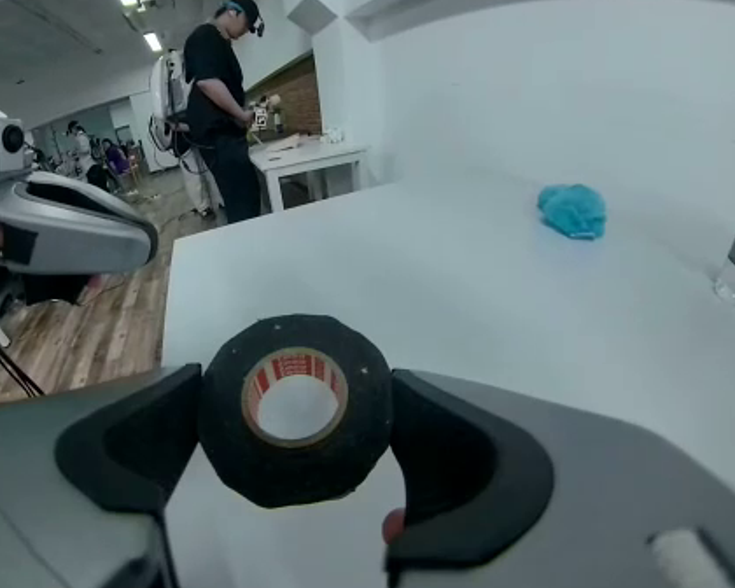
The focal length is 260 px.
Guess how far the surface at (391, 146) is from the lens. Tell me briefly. The depth is 1.362 m.
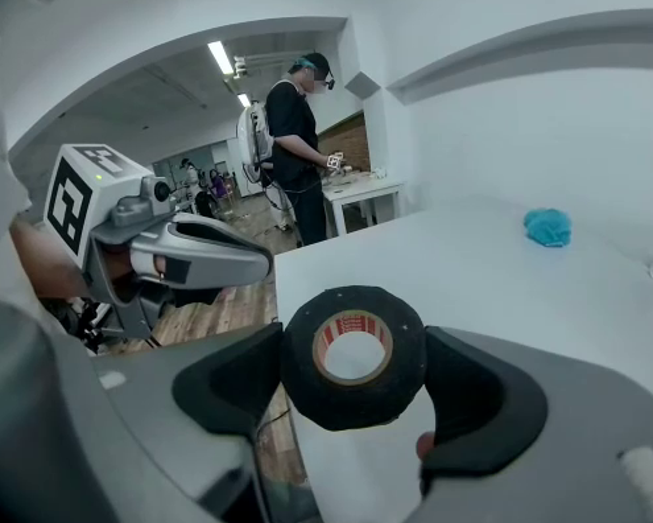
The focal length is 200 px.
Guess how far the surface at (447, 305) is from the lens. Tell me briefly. The depth is 0.340 m.
